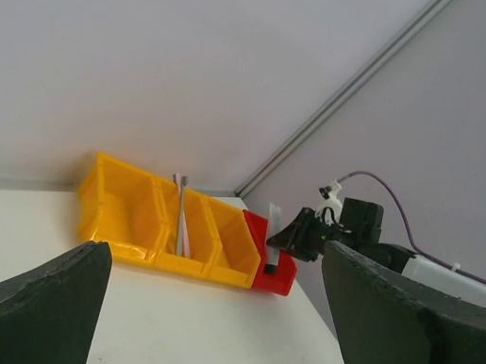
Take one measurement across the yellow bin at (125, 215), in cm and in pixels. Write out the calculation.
True size: about 17.9 cm
Edges: (79, 187), (168, 235)
Apparent size = sqrt((168 - 79)^2 + (235 - 187)^2) = 101 px
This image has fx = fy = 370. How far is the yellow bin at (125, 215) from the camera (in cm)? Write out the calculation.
Depth = focal length * true size / apparent size = 370 * 17.9 / 101 = 65.6 cm
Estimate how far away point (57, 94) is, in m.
0.516
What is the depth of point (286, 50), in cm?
70.2
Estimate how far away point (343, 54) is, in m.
0.821
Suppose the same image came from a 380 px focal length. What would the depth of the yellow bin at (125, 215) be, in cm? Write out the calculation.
Depth = focal length * true size / apparent size = 380 * 17.9 / 101 = 67.3 cm
